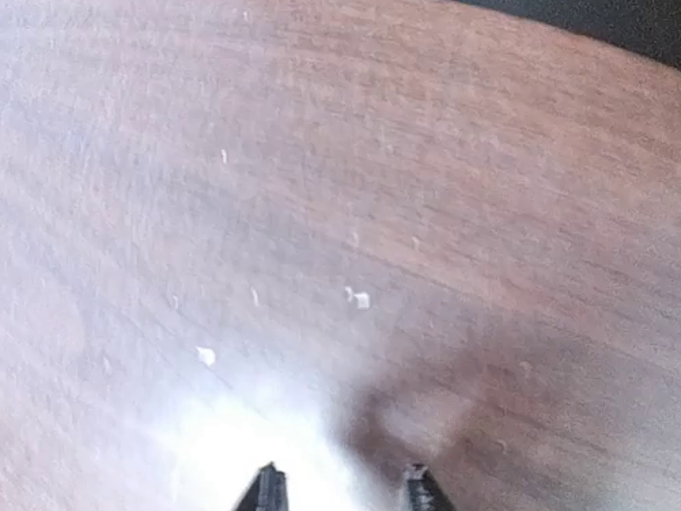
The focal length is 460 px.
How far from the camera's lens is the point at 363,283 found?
0.365 feet

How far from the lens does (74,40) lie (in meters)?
0.148

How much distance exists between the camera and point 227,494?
12.2 centimetres

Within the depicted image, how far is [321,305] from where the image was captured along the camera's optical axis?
114mm

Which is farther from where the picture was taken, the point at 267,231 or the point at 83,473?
the point at 83,473

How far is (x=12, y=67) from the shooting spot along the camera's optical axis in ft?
0.531

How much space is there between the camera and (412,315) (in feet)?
0.353

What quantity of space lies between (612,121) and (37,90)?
0.203m

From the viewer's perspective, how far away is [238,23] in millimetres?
124

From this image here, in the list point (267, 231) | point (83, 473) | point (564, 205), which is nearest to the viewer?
point (564, 205)

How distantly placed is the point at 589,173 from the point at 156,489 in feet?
0.510

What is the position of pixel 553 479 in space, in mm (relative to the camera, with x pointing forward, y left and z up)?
(96, -52, -55)

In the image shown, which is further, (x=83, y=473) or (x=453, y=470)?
(x=83, y=473)

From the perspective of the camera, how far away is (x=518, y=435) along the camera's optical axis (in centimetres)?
9.9

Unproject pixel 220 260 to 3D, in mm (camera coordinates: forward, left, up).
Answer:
(123, 33, -1)

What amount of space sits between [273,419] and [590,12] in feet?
0.422

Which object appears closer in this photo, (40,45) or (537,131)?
(537,131)

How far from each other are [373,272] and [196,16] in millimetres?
99

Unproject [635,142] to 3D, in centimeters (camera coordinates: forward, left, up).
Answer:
(9.2, -7.0, 2.6)

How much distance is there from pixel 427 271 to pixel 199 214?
6.5 centimetres

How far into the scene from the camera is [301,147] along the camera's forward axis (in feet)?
0.384

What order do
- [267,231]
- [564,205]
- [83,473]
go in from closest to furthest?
[564,205]
[267,231]
[83,473]

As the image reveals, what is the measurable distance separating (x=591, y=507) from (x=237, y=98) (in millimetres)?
145
